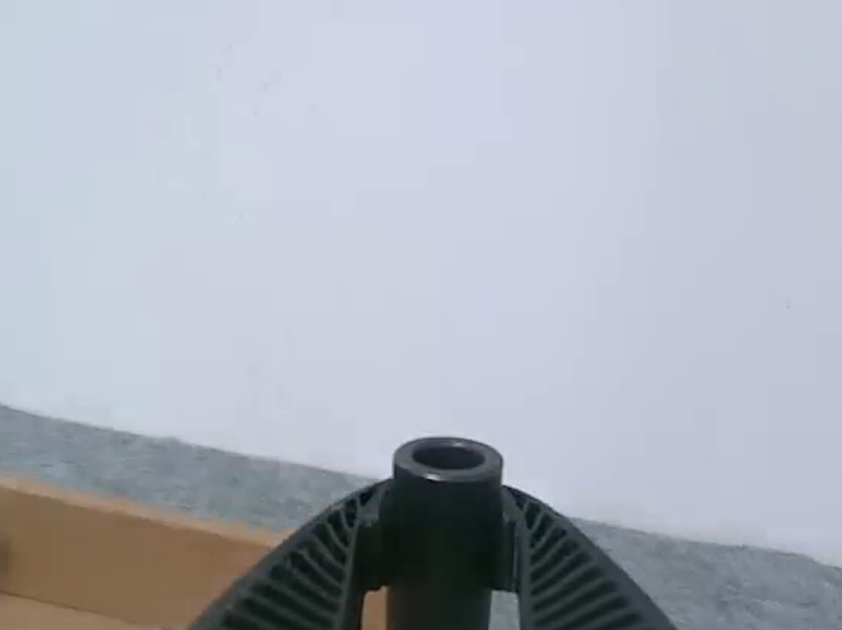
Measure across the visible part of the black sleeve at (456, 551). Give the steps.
Real size ≈ 2.1 cm
Opposite edges: (380, 553), (503, 550)
Apparent size = √((503 - 380)² + (553 - 550)²) = 123 px
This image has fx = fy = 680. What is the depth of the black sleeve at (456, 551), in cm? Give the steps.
Depth = focal length · real size / apparent size = 680 · 2.1 / 123 = 11.6 cm
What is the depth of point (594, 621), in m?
0.088
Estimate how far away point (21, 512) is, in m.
0.233
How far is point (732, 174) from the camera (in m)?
0.296
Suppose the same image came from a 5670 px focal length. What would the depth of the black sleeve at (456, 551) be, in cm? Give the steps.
Depth = focal length · real size / apparent size = 5670 · 2.1 / 123 = 96.8 cm
